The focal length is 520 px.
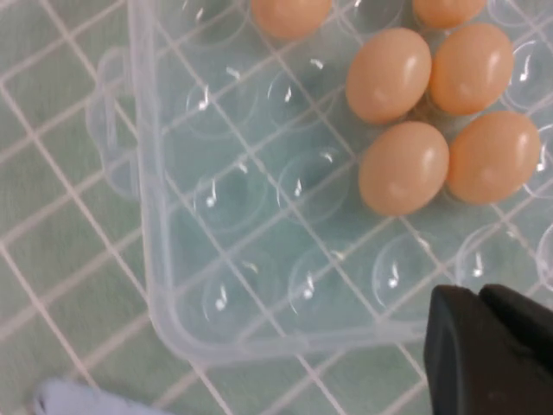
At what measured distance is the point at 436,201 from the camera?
0.300m

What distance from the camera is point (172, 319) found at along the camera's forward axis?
286 millimetres

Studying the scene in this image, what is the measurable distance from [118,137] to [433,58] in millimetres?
182

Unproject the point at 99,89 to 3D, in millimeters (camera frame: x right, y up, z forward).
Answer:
(-104, 72, 307)

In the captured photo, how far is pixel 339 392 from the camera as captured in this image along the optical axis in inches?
11.10

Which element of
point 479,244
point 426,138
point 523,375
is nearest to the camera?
point 523,375

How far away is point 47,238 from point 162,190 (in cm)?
6.7

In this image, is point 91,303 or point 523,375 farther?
point 91,303

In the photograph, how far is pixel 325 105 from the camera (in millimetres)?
309

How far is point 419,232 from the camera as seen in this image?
29.7cm

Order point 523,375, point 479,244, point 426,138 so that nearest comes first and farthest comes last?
point 523,375
point 426,138
point 479,244

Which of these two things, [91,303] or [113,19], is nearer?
[91,303]

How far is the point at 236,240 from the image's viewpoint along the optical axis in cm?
29.4

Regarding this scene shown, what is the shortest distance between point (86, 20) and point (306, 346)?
9.01 inches

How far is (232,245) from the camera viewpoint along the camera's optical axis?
11.54 inches

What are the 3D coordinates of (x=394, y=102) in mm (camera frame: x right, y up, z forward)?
(60, 57, 271)

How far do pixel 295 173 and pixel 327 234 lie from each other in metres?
0.040

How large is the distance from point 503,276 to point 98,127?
0.243 metres

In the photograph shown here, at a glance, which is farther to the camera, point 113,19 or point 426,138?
point 113,19

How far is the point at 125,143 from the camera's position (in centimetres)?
30.2

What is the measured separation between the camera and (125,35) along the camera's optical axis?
31.4 cm

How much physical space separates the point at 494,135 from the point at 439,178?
3.4 cm

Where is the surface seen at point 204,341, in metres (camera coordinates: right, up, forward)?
(-0.040, -0.069, 0.285)
